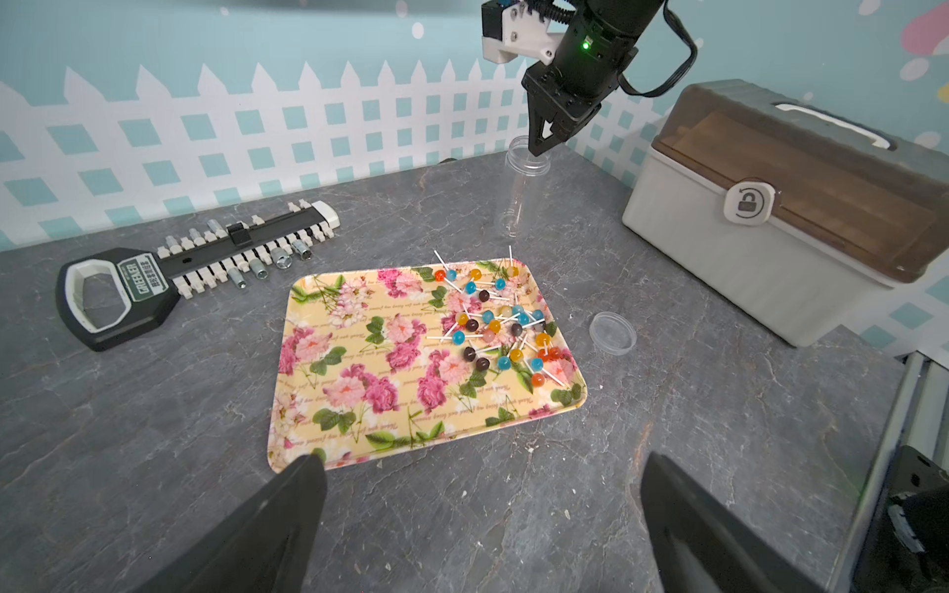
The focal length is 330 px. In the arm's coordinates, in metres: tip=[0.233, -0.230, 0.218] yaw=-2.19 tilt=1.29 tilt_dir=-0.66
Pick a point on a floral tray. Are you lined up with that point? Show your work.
Floral tray: pixel (377, 392)
Spot straight below the gripper: (435, 585)
Offset right in the picture ≈ -0.069 m
Offset up in the picture ≈ 0.134 m
Picture right, in the arm's axes = (cos(yaw), sin(yaw)) = (cos(-2.19), sin(-2.19)) = (-0.580, -0.814)
Picture up, in the arm's axes = (-sin(yaw), cos(yaw)) = (0.814, -0.580)
Move = offset right × picture right + offset up × picture up = -0.069 × (-0.580, -0.814) + 0.134 × (0.814, -0.580) = (0.149, -0.022) m
Goal = tip + move = (0.233, -0.230) + (0.149, -0.022) = (0.382, -0.252) m
Length of the move = √(0.149² + (-0.022)²) = 0.151 m
Lined up (within 0.02 m)? 0.151 ≥ 0.02, so no
